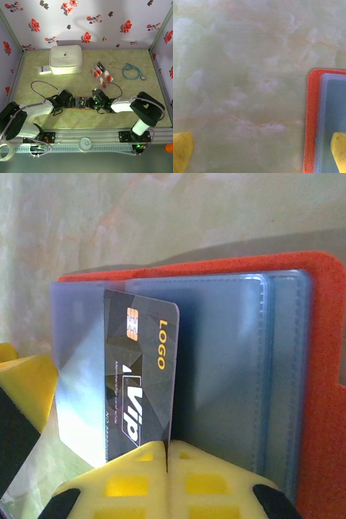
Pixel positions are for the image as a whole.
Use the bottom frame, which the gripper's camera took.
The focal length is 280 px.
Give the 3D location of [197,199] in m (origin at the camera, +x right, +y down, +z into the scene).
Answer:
(0.008, -0.049, 0.094)

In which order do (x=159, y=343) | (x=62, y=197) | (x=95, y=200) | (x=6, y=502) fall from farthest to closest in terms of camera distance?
(x=6, y=502), (x=62, y=197), (x=95, y=200), (x=159, y=343)

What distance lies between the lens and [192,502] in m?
0.06

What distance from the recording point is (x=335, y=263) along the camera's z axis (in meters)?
0.07

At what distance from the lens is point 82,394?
0.15 meters

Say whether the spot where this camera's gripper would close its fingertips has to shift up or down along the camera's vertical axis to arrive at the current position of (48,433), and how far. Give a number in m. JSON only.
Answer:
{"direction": "down", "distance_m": 0.027}

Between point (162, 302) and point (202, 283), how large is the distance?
0.01m

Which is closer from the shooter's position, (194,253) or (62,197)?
(194,253)

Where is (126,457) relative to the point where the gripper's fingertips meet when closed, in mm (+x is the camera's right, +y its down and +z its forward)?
(-11, -5, -14)

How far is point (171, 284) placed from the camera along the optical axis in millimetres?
97

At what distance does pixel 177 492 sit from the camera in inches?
2.44

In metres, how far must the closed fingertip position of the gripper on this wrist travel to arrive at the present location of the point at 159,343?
0.04

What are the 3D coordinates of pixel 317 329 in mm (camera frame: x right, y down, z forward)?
(36, -4, 71)

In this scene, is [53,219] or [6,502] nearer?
[53,219]

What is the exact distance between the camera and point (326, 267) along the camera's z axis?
7.0 centimetres

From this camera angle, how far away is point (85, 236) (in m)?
0.14

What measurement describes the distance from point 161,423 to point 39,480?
184 mm

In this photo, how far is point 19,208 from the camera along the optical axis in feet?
0.64

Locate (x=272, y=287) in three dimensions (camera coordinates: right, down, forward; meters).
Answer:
(0.026, -0.015, 0.074)

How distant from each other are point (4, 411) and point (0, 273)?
0.550ft

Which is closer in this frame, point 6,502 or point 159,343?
point 159,343

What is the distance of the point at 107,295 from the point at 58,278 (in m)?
0.06

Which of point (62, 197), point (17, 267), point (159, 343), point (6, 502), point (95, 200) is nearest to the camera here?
point (159, 343)

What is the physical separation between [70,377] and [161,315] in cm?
9.5

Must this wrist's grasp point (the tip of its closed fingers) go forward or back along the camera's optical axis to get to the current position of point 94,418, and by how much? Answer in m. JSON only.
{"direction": "forward", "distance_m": 0.055}

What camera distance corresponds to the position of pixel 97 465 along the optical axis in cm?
15.3

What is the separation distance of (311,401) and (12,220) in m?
0.23
